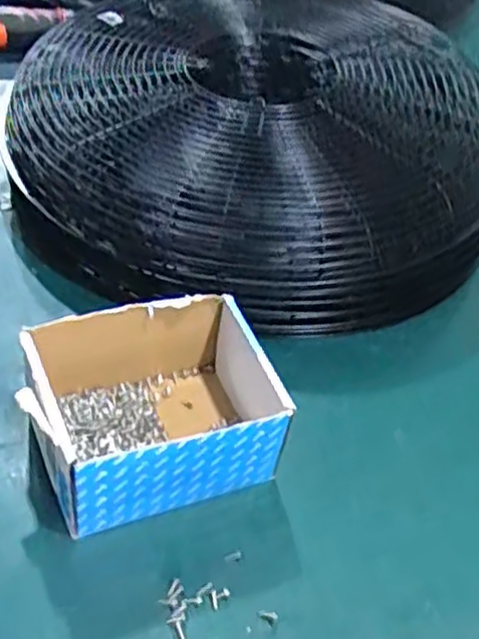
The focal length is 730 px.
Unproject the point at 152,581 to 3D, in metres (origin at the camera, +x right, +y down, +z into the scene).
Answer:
(-0.048, 0.144, 0.393)

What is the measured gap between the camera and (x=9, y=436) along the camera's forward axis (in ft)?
1.469

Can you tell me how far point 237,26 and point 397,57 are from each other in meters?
0.141

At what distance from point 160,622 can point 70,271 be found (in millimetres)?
277

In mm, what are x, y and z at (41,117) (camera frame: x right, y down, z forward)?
(-150, -152, 565)

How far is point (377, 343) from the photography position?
0.551 metres

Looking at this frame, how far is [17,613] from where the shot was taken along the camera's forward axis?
1.224 feet

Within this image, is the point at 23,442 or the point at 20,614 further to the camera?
the point at 23,442

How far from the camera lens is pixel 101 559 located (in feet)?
1.326

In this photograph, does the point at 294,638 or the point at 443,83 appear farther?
the point at 443,83

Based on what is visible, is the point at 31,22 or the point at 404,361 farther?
the point at 31,22

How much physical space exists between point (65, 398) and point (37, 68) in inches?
12.01

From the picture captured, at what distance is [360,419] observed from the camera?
49.7 centimetres

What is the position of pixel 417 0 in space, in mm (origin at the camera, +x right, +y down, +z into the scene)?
(219, -391, 934)

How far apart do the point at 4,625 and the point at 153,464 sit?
0.112 m

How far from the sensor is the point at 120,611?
0.380 meters

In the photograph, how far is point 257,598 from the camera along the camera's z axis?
394 millimetres

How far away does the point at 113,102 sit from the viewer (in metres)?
0.615

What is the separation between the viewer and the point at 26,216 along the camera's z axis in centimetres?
57.9

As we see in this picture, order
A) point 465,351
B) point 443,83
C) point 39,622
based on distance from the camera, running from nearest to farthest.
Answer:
point 39,622, point 465,351, point 443,83

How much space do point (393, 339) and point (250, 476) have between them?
0.180 meters

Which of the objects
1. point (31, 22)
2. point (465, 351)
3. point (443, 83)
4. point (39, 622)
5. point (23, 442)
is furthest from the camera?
point (31, 22)

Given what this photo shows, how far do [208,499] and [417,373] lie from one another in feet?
0.631
